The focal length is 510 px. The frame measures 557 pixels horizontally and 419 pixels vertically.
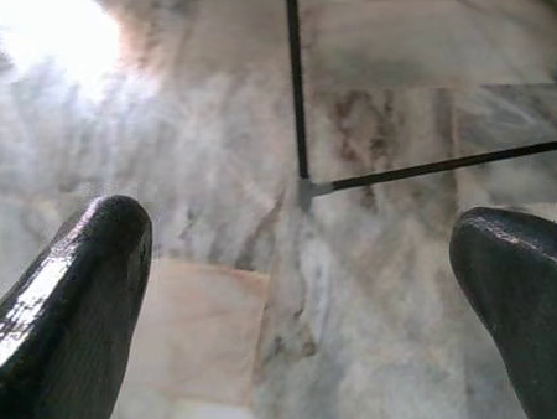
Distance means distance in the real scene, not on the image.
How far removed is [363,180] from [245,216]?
20.9 centimetres

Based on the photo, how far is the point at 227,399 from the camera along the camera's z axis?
2.291ft

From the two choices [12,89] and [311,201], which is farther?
[12,89]

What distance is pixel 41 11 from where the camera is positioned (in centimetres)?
115.8

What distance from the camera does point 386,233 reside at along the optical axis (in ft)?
2.75

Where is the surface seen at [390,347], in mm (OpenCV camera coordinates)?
(165, 203, 736)

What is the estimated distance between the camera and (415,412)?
687mm

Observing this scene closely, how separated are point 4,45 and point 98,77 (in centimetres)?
25.2

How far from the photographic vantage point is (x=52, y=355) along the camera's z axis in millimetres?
60

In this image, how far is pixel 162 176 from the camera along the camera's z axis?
898 mm

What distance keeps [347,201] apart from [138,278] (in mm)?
792

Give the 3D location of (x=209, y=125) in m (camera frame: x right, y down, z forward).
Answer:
(-0.132, -0.161, 0.964)

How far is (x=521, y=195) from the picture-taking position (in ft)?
2.89

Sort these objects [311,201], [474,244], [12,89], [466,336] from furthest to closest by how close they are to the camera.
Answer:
[12,89]
[311,201]
[466,336]
[474,244]

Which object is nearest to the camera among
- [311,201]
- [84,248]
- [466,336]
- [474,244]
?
[84,248]

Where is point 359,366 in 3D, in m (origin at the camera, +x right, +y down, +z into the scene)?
(0.117, 0.225, 0.722)

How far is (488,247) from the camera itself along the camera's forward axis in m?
0.09

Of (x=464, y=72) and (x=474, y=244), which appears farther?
(x=464, y=72)

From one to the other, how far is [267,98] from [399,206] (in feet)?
1.13

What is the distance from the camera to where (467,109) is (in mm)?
993

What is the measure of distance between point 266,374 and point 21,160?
0.59 metres

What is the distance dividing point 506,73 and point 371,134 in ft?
1.15
